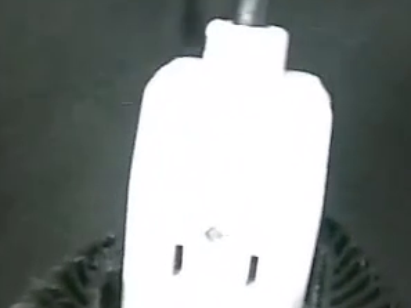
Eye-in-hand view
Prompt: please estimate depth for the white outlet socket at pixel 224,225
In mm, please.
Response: about 121mm

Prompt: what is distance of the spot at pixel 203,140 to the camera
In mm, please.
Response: about 120mm

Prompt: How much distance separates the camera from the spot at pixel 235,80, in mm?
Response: about 121mm

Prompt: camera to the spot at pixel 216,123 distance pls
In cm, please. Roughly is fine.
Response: about 12cm

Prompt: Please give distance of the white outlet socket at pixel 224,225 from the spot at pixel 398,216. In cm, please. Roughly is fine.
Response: about 11cm

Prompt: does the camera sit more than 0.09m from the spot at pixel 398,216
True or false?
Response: true

